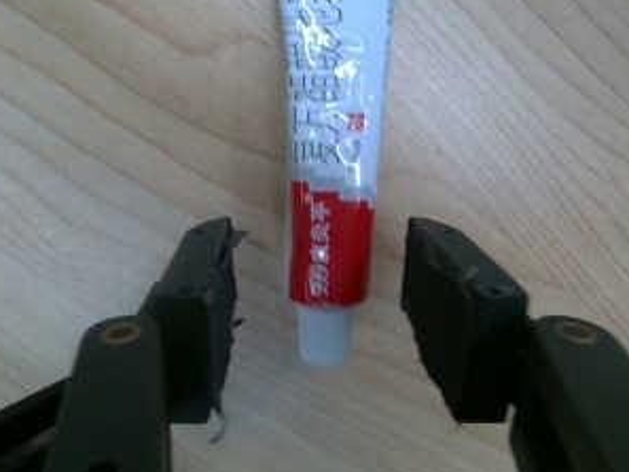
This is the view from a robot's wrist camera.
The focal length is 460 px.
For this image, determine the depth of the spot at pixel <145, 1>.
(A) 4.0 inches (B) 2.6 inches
A
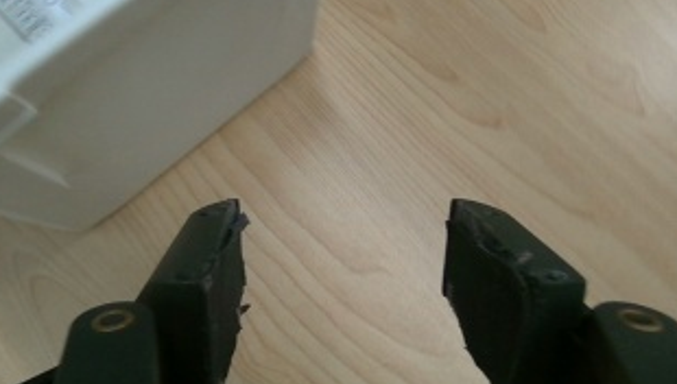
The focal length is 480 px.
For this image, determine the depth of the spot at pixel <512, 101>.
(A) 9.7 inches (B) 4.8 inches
A
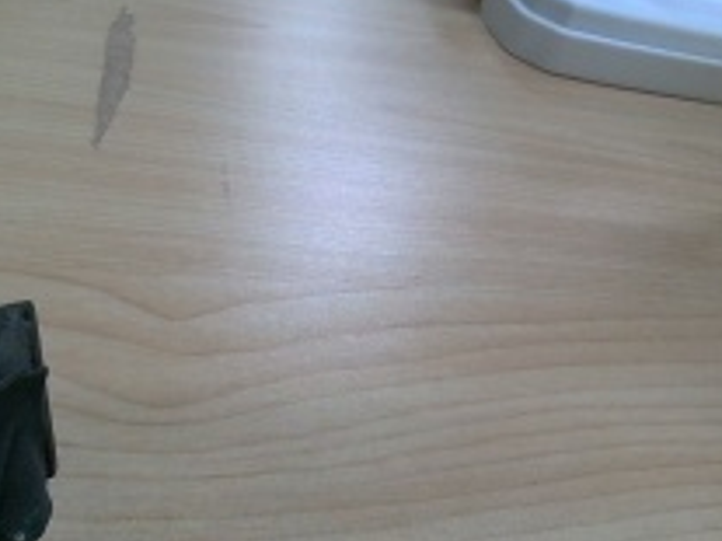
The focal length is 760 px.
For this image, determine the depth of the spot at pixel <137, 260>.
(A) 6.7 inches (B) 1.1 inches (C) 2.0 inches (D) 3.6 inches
A
